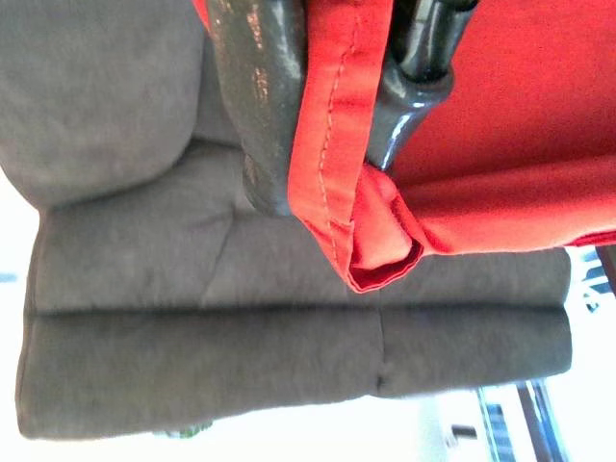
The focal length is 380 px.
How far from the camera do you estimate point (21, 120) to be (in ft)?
1.484

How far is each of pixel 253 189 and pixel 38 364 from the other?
727 millimetres

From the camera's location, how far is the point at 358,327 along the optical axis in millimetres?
861

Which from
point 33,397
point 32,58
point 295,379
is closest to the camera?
point 32,58

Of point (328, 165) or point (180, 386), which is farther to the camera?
point (180, 386)

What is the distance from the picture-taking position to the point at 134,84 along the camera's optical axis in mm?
445

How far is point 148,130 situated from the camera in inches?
21.32

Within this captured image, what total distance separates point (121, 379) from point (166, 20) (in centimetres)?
55.0

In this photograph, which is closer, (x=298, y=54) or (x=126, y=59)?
(x=298, y=54)

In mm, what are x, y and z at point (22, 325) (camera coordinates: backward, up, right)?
(-660, -165, -503)

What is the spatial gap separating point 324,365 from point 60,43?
68.8 centimetres

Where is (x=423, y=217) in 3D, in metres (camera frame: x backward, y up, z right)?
(-0.083, 0.003, 0.024)

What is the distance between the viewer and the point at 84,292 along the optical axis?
64.4cm

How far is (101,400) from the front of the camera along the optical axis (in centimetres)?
62.1

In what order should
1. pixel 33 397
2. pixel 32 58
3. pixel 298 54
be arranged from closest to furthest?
pixel 298 54
pixel 32 58
pixel 33 397

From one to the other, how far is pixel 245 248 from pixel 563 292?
950 millimetres

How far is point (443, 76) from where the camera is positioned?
0.197 ft

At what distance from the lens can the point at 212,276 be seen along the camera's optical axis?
2.388ft

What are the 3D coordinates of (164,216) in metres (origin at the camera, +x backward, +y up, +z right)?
(-0.681, 0.027, -0.263)

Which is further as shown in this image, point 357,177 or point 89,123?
point 89,123

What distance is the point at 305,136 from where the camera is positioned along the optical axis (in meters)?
0.060

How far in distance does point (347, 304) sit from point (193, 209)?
40.5 centimetres

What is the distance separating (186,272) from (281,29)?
2.275ft
